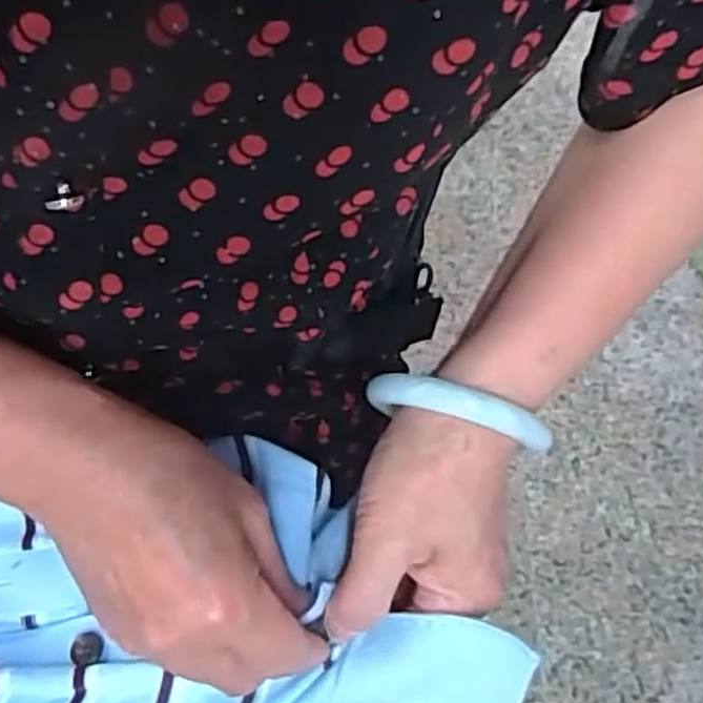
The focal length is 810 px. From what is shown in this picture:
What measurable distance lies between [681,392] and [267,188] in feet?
3.304

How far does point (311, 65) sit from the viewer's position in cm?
20.4

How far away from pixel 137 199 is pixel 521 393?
0.147 m

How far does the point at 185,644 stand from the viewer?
251 mm

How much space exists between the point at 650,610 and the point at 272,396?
0.815 meters

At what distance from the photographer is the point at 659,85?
0.906 feet

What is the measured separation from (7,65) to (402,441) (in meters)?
0.173

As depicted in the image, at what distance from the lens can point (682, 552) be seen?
1.045m

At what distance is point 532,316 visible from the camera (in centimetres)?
29.0

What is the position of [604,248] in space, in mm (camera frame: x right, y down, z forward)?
(86, -35, 290)

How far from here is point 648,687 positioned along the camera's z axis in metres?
0.979

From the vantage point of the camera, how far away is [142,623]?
0.828ft

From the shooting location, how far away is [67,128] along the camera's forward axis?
201 mm

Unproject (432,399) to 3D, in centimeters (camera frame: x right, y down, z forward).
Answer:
(2.7, 1.7, 28.9)

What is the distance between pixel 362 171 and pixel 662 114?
0.117m

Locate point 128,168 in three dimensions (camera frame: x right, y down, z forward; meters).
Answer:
(-0.061, -0.050, 0.218)

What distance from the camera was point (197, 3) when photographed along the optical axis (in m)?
0.187

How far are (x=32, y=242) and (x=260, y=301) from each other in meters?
0.087
